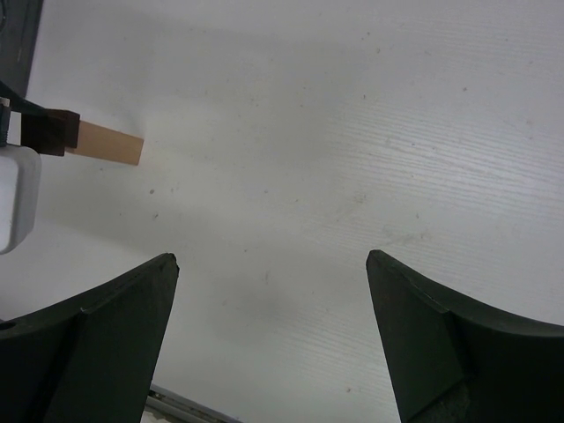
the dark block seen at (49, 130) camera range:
27.0 cm.
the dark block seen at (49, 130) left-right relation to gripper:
Left.
